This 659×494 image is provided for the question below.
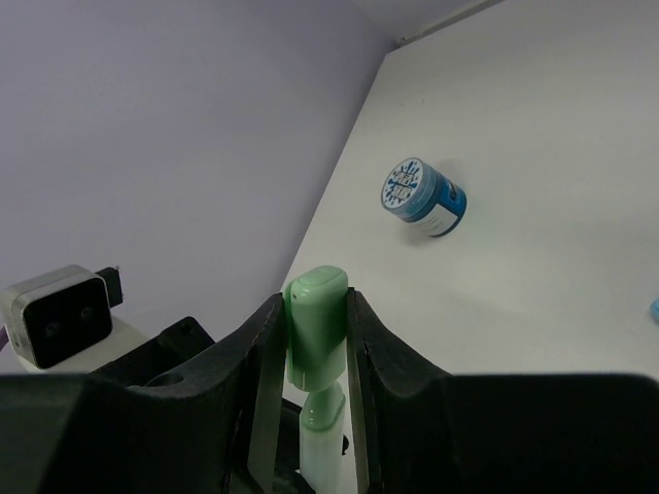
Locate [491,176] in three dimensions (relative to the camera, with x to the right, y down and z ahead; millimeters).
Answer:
(168, -77, 425)

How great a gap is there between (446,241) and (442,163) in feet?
0.380

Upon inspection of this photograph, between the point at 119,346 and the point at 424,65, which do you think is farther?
the point at 424,65

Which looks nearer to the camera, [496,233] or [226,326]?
[496,233]

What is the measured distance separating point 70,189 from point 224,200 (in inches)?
8.69

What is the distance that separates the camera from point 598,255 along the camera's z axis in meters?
0.304

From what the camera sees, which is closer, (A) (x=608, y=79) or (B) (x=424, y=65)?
(A) (x=608, y=79)

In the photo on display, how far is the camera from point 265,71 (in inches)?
26.57

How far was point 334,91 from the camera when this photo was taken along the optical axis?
2.421 ft

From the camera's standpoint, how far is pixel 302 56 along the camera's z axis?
700 millimetres

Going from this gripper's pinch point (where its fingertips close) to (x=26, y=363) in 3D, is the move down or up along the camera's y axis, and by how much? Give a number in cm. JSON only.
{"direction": "down", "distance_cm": 4.0}

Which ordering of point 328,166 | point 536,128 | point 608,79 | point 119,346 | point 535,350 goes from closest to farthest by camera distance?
point 119,346 → point 535,350 → point 608,79 → point 536,128 → point 328,166

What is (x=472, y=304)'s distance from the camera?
0.380 metres

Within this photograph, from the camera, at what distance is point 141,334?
0.246m

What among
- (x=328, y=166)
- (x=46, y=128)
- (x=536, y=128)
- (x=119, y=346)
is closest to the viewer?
(x=119, y=346)

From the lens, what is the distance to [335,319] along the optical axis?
0.134m

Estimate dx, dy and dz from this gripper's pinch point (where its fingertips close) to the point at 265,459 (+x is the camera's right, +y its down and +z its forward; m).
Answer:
(-0.010, 0.030, -0.054)

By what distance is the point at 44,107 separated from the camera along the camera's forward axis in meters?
0.545

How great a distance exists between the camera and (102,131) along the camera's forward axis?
58.0 centimetres

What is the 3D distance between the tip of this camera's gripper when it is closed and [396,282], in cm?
34.0

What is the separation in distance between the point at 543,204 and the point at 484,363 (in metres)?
0.150

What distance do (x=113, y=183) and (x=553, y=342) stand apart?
1.950 feet

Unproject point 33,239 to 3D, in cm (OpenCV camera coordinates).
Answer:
(-41.6, -1.5, 56.2)

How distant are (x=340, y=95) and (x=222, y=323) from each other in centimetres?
46.2

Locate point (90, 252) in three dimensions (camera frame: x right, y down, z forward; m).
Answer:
(-0.358, 0.004, 0.599)

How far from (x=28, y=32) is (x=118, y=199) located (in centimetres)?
23.5

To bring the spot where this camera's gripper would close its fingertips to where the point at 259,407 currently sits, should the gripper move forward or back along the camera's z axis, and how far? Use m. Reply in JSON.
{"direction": "back", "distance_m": 0.061}
